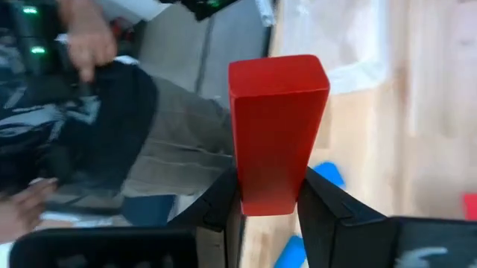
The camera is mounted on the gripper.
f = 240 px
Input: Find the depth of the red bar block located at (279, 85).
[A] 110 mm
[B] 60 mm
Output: [B] 60 mm
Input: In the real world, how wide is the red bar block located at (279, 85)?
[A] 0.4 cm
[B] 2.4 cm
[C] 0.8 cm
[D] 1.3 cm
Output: [B] 2.4 cm
